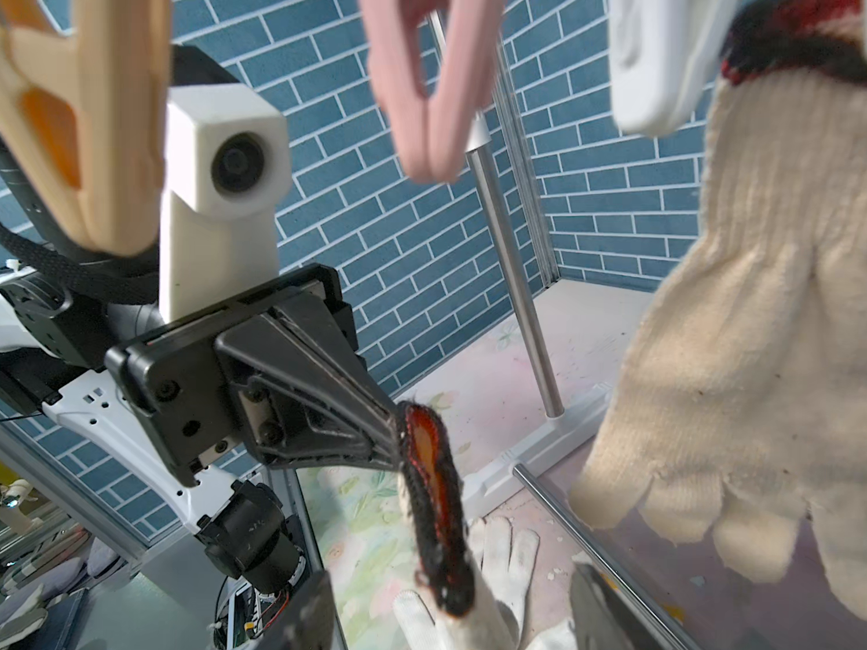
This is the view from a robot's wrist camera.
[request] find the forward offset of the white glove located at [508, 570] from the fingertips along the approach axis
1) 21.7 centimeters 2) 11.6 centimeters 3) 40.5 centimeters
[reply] 1
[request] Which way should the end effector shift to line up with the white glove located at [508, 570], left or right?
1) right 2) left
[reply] 1
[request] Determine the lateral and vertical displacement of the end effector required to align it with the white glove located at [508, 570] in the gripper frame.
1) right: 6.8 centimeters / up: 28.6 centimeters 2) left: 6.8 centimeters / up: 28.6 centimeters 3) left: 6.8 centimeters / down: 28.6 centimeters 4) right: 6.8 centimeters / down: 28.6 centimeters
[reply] 4
